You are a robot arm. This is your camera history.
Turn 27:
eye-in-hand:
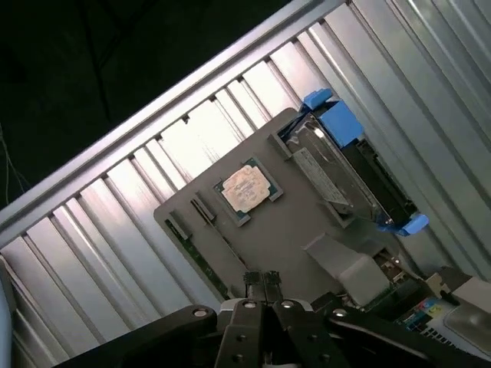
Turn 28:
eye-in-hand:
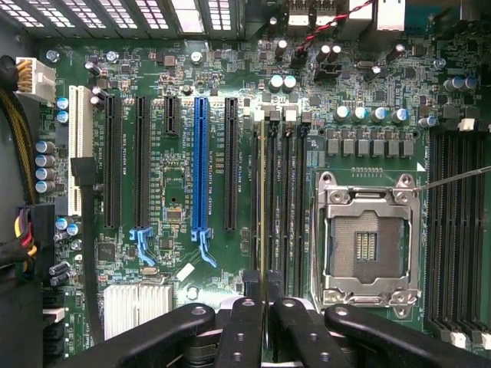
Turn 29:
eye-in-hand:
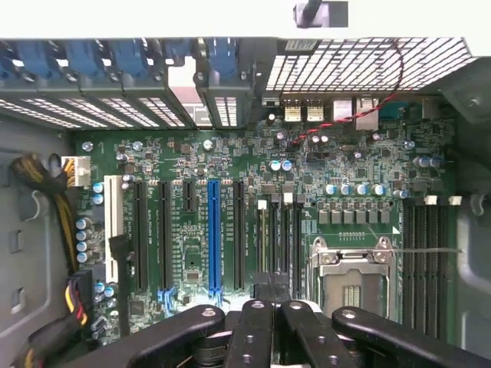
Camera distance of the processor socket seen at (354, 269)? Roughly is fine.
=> ~10 in
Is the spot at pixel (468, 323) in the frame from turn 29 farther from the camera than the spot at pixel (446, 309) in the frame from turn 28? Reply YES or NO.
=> YES
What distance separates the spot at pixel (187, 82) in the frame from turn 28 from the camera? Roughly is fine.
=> ~8 in
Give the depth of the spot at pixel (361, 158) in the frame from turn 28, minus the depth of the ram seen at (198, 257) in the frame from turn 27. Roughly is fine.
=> -5 in
